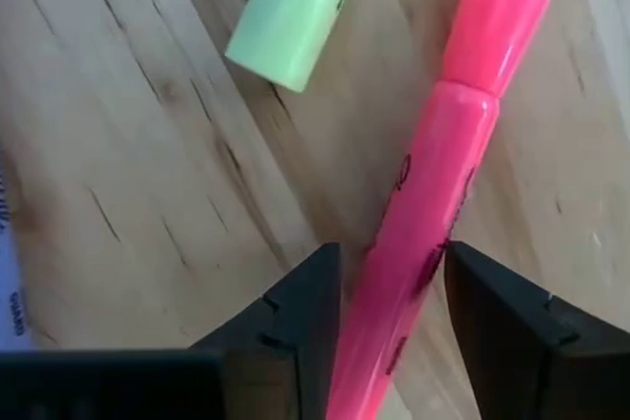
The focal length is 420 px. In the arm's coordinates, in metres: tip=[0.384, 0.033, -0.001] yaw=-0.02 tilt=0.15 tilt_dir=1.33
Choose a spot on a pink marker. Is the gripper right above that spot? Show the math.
Pink marker: pixel (503, 4)
Where the gripper would land: (398, 256)
Error right in the picture ≈ 0.020 m
Error up in the picture ≈ 0.060 m
Picture right, in the arm's axes = (cos(yaw), sin(yaw)) = (cos(-0.02), sin(-0.02)) = (1.000, -0.020)
Picture up, in the arm's axes = (-sin(yaw), cos(yaw)) = (0.020, 1.000)
Move = error right * picture right + error up * picture up = 0.020 * (1.000, -0.020) + 0.060 * (0.020, 1.000) = (0.021, 0.060) m
Target = tip + move = (0.384, 0.033) + (0.021, 0.060) = (0.405, 0.093) m
Length of the move = sqrt(0.021^2 + 0.060^2) = 0.064 m
Lined up (within 0.02 m)? 0.064 >= 0.02, so no
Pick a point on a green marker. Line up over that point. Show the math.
Green marker: pixel (290, 14)
Where the gripper would land: (398, 256)
Error right in the picture ≈ -0.024 m
Error up in the picture ≈ 0.057 m
Picture right, in the arm's axes = (cos(yaw), sin(yaw)) = (cos(-0.02), sin(-0.02)) = (1.000, -0.020)
Picture up, in the arm's axes = (-sin(yaw), cos(yaw)) = (0.020, 1.000)
Move = error right * picture right + error up * picture up = -0.024 * (1.000, -0.020) + 0.057 * (0.020, 1.000) = (-0.023, 0.057) m
Target = tip + move = (0.384, 0.033) + (-0.023, 0.057) = (0.361, 0.090) m
Length of the move = sqrt((-0.023)^2 + 0.057^2) = 0.061 m
Lined up before the move (within 0.02 m)? 0.061 >= 0.02, so no
